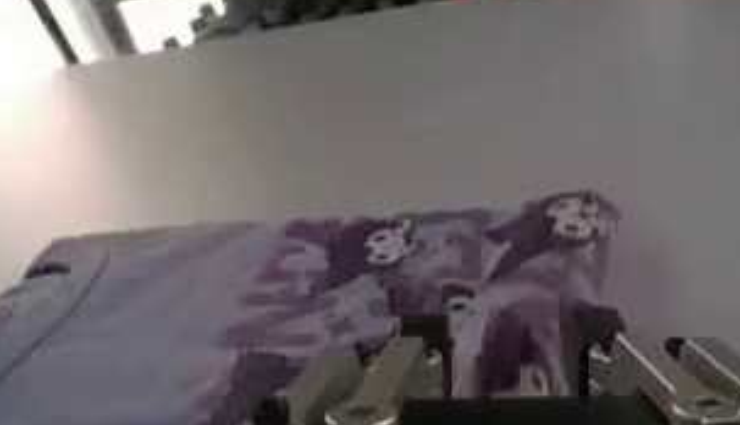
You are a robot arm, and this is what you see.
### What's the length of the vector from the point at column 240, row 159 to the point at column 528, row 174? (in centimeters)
19.0

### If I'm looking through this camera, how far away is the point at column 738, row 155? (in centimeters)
32.1

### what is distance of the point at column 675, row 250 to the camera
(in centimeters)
29.3

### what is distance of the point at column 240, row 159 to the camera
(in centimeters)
48.6

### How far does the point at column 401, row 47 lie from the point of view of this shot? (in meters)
0.535

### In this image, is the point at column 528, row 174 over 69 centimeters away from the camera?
no

